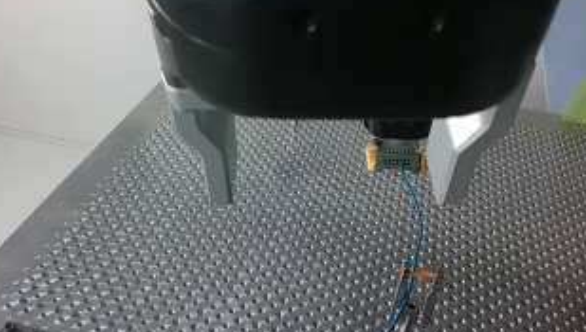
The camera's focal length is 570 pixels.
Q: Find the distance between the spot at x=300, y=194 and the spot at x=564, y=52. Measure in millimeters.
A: 739 mm
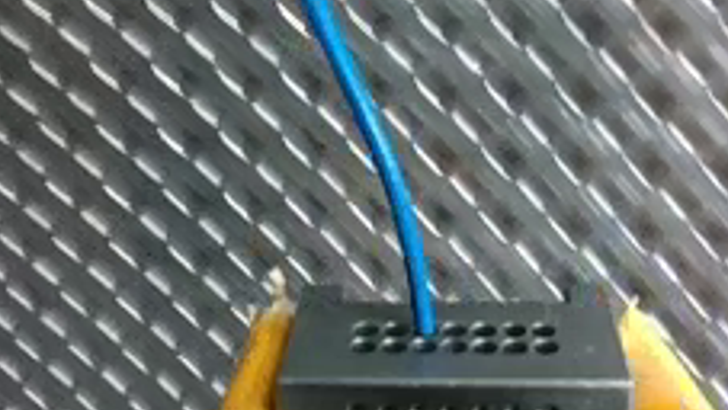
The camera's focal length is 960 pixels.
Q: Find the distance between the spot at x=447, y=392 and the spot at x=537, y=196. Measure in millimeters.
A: 172 mm
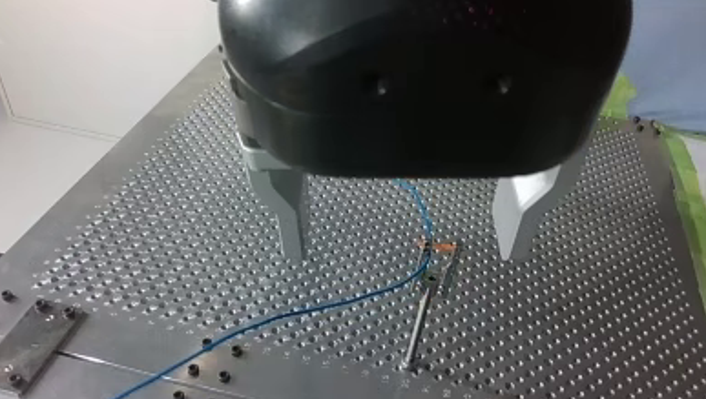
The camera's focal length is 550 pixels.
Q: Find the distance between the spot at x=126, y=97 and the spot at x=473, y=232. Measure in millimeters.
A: 1470 mm
